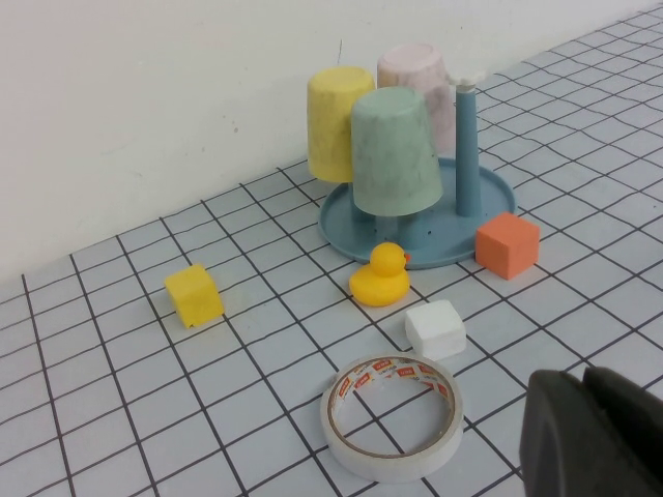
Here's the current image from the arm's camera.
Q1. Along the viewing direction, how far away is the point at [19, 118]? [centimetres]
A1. 57.3cm

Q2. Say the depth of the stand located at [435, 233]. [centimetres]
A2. 58.0cm

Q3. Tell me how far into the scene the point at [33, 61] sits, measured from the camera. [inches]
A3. 22.0in

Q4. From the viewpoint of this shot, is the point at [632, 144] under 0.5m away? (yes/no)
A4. no

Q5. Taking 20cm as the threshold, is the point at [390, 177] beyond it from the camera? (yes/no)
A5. yes

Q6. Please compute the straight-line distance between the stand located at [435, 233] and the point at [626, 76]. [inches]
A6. 16.0in

